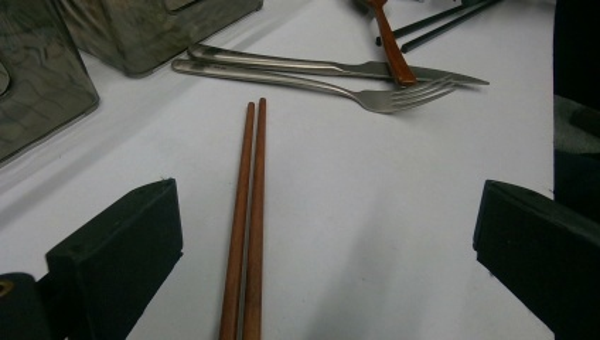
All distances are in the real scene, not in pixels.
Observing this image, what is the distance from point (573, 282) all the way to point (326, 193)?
0.371 feet

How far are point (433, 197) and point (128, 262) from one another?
156mm

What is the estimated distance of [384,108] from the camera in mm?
213

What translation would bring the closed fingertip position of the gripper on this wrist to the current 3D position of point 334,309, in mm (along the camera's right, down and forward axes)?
(5, 52, 17)

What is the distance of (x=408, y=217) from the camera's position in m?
0.16

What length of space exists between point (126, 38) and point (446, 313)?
0.739 ft

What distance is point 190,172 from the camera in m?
0.16

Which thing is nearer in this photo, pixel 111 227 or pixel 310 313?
pixel 111 227

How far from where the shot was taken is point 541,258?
0.07 m

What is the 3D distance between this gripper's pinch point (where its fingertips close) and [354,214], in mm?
53

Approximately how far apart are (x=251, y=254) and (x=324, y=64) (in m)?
0.15

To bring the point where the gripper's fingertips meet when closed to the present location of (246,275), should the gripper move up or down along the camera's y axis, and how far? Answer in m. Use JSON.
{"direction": "down", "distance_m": 0.038}

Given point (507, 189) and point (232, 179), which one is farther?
point (232, 179)

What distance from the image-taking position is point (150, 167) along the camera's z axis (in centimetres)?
16.2

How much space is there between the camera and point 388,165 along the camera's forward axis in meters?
0.18

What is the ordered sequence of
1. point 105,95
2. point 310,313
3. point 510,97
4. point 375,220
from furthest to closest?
1. point 510,97
2. point 105,95
3. point 375,220
4. point 310,313

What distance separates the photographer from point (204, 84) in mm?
208

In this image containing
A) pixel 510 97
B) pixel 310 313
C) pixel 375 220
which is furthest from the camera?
pixel 510 97

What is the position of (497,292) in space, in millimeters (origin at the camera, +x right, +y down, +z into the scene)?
(93, 58, 144)

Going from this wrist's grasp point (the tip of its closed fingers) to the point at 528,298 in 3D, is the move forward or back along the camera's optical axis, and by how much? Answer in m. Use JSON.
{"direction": "back", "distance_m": 0.043}

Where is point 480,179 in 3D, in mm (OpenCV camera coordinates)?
(111, 5, 187)

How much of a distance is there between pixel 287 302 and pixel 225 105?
4.99 inches

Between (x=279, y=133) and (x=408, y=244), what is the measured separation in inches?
3.78

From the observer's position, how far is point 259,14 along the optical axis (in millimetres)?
274

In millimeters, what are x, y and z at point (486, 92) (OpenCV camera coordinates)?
(150, -63, 246)

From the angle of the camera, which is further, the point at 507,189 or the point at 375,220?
the point at 375,220

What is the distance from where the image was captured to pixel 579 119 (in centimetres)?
120.1
